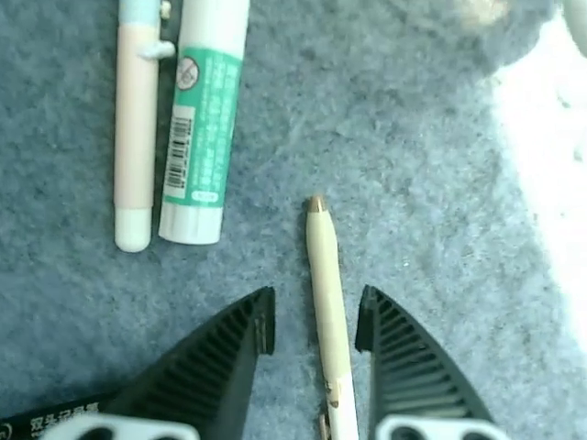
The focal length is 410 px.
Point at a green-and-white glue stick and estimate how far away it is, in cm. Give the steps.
Position in the image: (204, 120)
Edge pixels: (172, 117), (234, 124)
Size in pixels = √((234 − 172)² + (124 − 117)²) = 62 px
Physical size ≈ 1.9 cm
Distance = focal length × physical size / size in pixels = 410 × 1.9 / 62 = 12.6 cm
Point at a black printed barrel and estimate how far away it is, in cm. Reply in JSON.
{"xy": [46, 424], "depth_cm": 14.1}
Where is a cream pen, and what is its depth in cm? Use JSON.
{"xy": [323, 266], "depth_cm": 14.7}
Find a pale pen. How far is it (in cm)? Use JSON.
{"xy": [136, 120], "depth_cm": 13.0}
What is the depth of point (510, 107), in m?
0.153
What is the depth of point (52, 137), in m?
0.136
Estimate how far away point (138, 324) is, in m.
0.149
